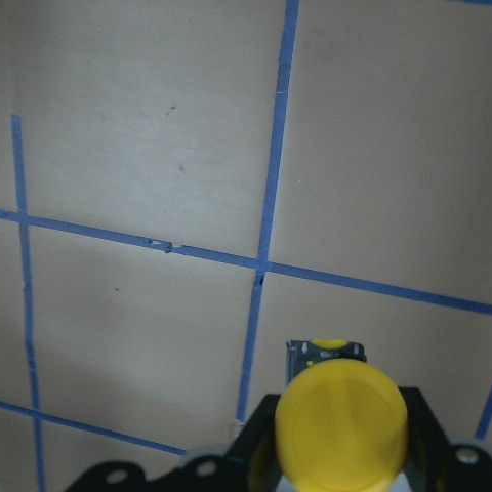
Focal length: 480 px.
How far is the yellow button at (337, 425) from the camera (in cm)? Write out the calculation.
True span ≈ 3.8 cm
Opposite edges: (276, 425), (407, 425)
Span in pixels = 407 - 276 = 131 px
Depth = focal length * true span / span in pixels = 480 * 3.8 / 131 = 13.9 cm
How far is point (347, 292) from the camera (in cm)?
44.3
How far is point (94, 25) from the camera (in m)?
0.400
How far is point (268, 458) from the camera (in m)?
0.126
